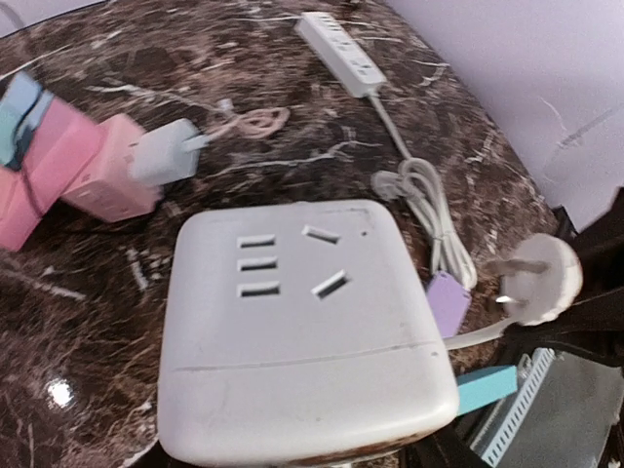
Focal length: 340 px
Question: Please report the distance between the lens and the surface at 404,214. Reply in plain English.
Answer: The camera is 38.9 cm from the surface at 404,214.

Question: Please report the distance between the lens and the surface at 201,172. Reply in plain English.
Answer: The camera is 31.1 cm from the surface at 201,172.

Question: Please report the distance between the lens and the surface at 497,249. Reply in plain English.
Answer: The camera is 44.6 cm from the surface at 497,249.

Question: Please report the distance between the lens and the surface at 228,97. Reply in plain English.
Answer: The camera is 35.4 cm from the surface at 228,97.

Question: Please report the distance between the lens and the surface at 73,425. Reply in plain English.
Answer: The camera is 19.2 cm from the surface at 73,425.

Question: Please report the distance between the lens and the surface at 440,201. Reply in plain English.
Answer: The camera is 36.3 cm from the surface at 440,201.

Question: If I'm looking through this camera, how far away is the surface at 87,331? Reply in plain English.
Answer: It's roughly 22.4 cm from the lens.

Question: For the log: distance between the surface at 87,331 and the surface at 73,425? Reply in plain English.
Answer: Close to 8.0 cm.

